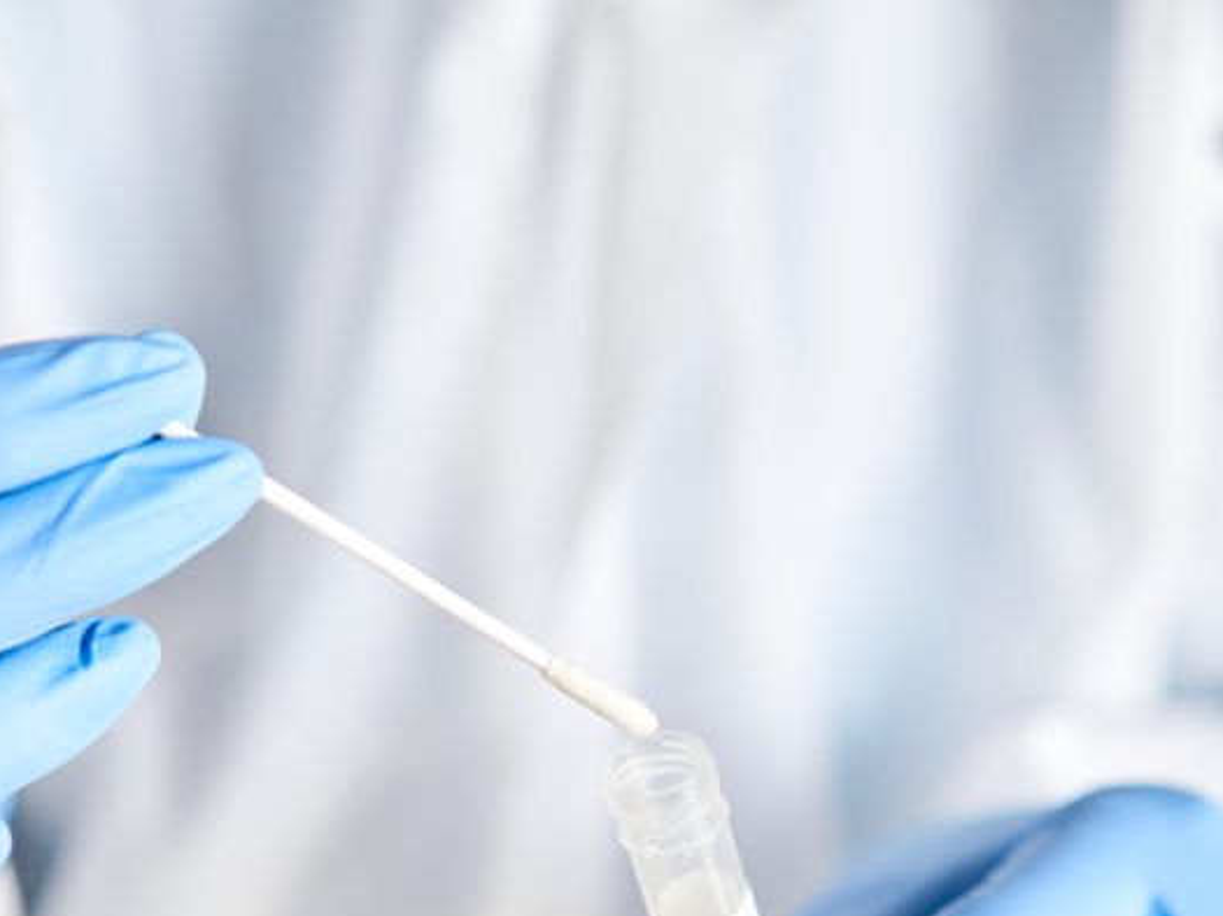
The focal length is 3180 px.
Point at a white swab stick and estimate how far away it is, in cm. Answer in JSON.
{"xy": [455, 604], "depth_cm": 42.3}
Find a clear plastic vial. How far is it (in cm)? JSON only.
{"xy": [700, 903], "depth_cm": 45.1}
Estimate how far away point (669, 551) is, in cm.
53.7
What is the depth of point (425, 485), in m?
0.54
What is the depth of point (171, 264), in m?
0.55
